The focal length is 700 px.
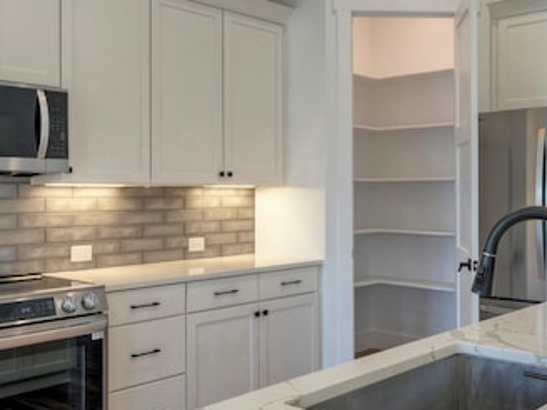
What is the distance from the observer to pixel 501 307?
3.66 m

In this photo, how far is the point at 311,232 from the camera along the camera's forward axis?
13.2ft

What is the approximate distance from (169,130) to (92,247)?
686 mm

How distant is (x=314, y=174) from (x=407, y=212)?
4.47 ft

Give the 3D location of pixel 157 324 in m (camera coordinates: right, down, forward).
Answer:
(-0.50, 0.52, 3.12)

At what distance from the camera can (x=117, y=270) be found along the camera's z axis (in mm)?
3444

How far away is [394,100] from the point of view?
514 cm

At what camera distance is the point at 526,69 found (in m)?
3.88

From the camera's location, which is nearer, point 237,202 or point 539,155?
point 539,155

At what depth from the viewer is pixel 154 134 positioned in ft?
11.3

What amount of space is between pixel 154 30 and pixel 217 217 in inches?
47.1

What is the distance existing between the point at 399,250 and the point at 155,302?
2.54 m

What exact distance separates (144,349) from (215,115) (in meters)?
1.30

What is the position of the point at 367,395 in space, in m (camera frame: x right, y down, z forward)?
(0.20, 0.39, 1.45)

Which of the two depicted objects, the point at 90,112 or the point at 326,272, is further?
the point at 326,272

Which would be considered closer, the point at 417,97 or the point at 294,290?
the point at 294,290

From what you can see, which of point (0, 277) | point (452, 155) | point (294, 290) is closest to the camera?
point (0, 277)

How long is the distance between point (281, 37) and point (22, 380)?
94.3 inches

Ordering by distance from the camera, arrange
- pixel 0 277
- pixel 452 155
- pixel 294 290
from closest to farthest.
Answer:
pixel 0 277 < pixel 294 290 < pixel 452 155

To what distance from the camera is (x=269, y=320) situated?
3640mm

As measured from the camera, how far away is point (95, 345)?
2.83m

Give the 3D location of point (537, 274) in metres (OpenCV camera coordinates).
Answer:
(1.34, 0.35, 3.47)

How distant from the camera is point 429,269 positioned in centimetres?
505
